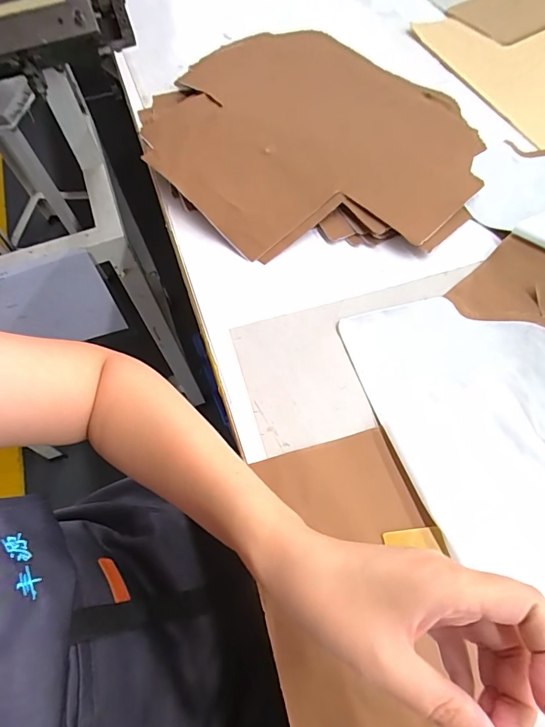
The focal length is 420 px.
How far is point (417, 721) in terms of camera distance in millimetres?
253

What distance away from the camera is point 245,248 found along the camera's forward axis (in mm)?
455

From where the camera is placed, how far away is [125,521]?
0.46m

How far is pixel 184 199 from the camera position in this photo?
472 millimetres

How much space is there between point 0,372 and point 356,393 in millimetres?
265

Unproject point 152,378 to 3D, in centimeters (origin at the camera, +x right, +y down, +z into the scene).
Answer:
(-9.7, 1.2, 34.2)

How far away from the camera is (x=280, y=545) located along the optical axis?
8.82 inches

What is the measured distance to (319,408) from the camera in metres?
0.36

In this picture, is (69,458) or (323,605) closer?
(323,605)

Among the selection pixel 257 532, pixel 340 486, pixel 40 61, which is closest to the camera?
pixel 257 532

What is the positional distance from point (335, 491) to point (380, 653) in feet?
0.45

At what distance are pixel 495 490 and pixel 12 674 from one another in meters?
0.32

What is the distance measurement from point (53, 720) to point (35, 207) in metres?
1.51

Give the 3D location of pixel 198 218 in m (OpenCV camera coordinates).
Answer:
(-0.083, -0.162, 0.474)

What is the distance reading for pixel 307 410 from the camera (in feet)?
1.19

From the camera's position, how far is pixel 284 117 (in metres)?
0.53

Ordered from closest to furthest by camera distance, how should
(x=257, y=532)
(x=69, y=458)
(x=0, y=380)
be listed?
(x=257, y=532) < (x=0, y=380) < (x=69, y=458)

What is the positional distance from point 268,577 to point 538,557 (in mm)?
202

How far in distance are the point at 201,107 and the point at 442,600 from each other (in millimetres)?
571

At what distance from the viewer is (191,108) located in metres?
0.53

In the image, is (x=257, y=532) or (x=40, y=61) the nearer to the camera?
(x=257, y=532)

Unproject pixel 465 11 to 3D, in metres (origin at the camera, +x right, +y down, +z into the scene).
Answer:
(0.300, -0.550, 0.660)

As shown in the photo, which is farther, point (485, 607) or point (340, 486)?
point (340, 486)
